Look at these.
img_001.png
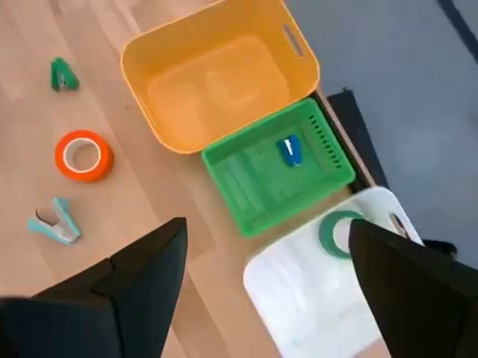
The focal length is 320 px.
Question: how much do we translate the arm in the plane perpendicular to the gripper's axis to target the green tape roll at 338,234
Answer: Right 0.109m, down 0.152m.

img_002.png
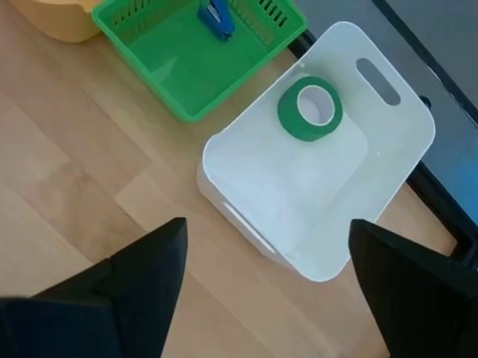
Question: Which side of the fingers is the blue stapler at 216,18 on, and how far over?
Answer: Left 0.035m.

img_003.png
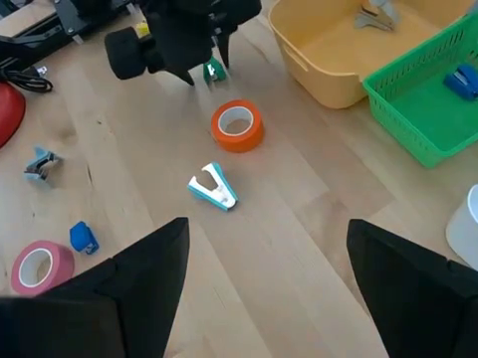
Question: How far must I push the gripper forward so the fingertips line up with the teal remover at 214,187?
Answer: 0.256m.

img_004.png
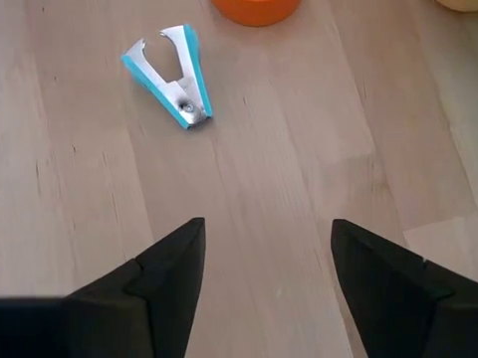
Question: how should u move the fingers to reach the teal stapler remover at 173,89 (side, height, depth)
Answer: Left 0.049m, up 0.039m, forward 0.092m.

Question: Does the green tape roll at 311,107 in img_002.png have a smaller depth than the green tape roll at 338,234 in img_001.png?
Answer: Yes.

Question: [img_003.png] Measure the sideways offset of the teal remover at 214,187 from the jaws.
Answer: Left 0.043m.

